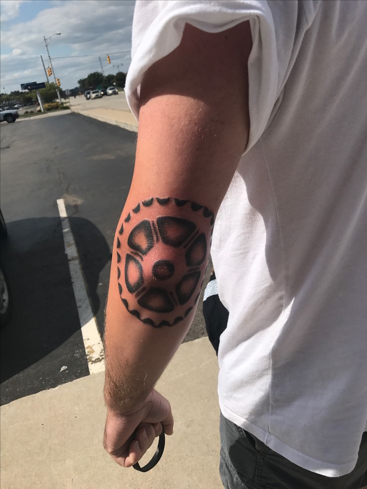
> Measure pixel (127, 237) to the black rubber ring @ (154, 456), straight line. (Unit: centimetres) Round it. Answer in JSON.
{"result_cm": 33}
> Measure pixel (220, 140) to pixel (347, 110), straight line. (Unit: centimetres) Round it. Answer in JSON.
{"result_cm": 11}
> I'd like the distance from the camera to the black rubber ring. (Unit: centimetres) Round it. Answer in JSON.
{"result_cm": 71}
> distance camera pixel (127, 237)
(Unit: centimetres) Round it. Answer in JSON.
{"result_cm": 50}
